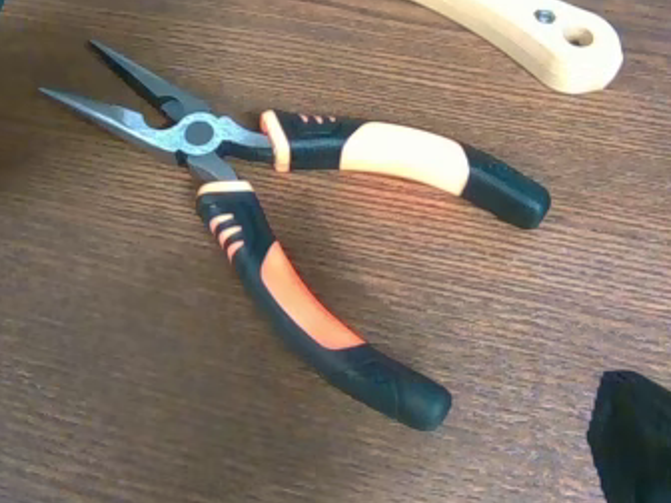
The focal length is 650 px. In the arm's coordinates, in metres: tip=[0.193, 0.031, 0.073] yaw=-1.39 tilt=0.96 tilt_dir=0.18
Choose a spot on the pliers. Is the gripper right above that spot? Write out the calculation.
Pliers: at (242, 232)
Spot straight below the gripper: (280, 465)
Gap right in the image ≈ -0.012 m
Gap up in the image ≈ 0.059 m
Image right, in the arm's axes = (cos(yaw), sin(yaw)) = (cos(-1.39), sin(-1.39)) = (0.180, -0.984)
Image up, in the arm's axes = (-sin(yaw), cos(yaw)) = (0.984, 0.180)
Move = gap right × image right + gap up × image up = -0.012 × (0.180, -0.984) + 0.059 × (0.984, 0.180) = (0.056, 0.022) m
New position = tip + move = (0.193, 0.031) + (0.056, 0.022) = (0.249, 0.053) m
Length of the move = √(0.056² + 0.022²) = 0.060 m
Lined up (within 0.02 m)? 0.060 ≥ 0.02, so no
